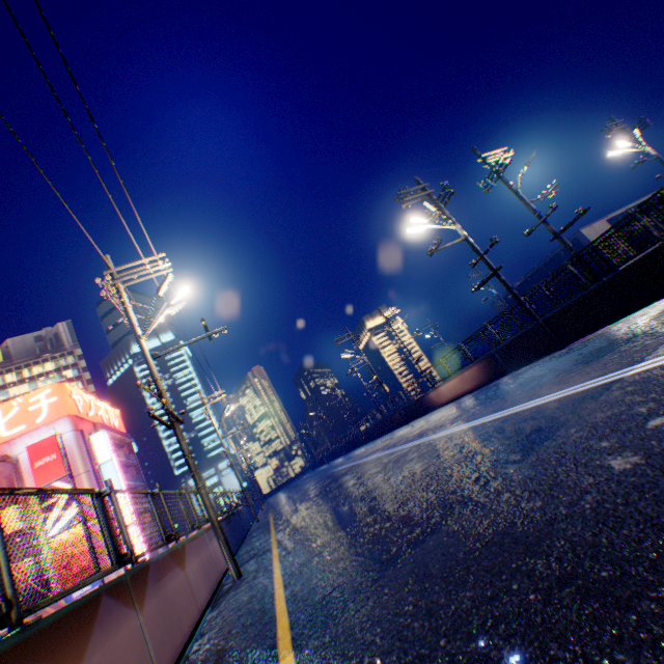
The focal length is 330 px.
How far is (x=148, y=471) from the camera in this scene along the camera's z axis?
3135 inches

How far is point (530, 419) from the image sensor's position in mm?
5676

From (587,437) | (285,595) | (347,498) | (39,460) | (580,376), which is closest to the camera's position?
(587,437)

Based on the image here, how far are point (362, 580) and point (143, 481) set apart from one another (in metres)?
52.8

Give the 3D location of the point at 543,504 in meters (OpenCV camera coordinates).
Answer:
(1.79, 1.46, 2.81)

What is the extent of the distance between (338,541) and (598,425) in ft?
13.8

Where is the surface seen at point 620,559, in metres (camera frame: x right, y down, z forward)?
(1.57, 1.24, 1.80)

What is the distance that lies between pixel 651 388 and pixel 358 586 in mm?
3965

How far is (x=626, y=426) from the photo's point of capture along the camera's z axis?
3.28m

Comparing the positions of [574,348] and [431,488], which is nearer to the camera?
[431,488]

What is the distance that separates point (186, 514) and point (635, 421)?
10.0 meters

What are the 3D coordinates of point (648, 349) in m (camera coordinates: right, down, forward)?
(5.24, 0.28, 5.49)

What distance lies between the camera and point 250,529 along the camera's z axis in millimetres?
19234

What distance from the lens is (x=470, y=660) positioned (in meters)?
1.76

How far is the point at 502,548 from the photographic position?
8.39 feet

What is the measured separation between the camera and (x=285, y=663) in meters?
2.83

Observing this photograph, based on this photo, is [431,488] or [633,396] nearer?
[633,396]

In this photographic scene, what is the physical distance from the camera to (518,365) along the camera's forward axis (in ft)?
51.4

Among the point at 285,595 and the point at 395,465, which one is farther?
the point at 395,465

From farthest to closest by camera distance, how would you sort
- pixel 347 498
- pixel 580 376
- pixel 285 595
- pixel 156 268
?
pixel 156 268 → pixel 347 498 → pixel 580 376 → pixel 285 595

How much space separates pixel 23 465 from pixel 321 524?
3924 cm

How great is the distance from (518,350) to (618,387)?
1174cm

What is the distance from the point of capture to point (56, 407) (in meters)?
34.7
